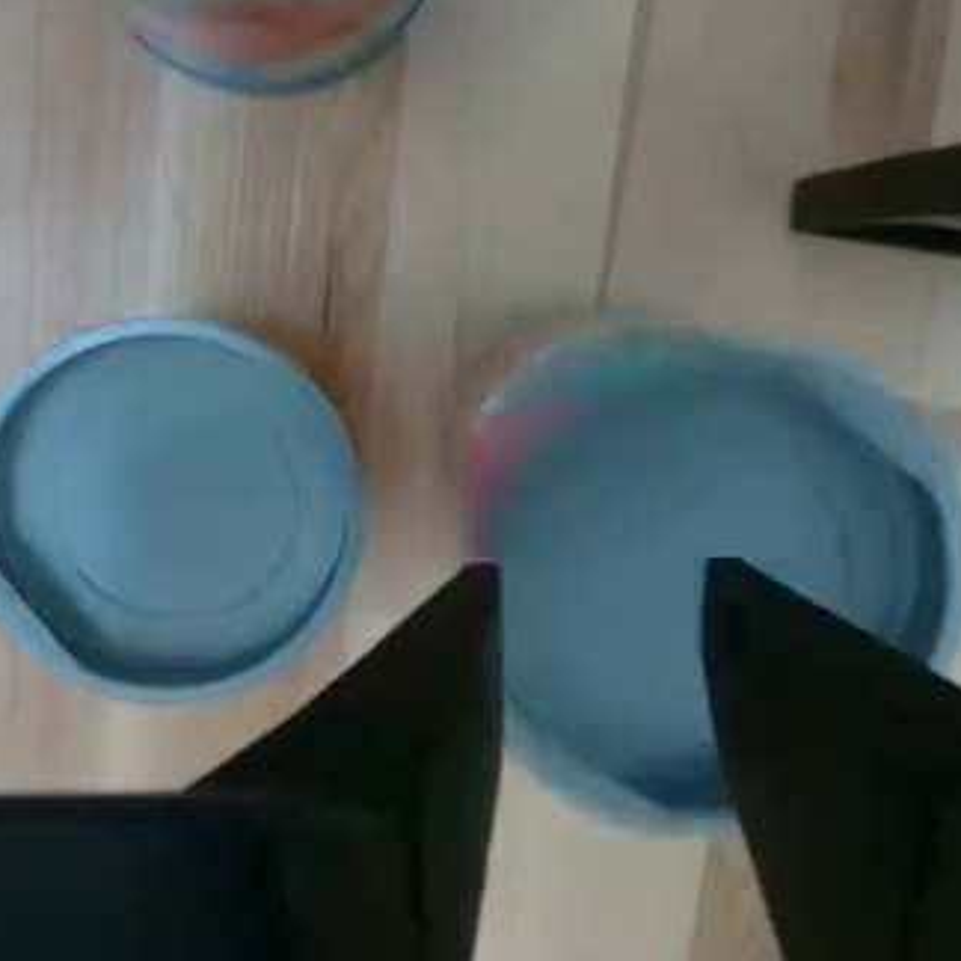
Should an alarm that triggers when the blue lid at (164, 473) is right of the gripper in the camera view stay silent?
yes
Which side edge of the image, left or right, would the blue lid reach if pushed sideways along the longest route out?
right
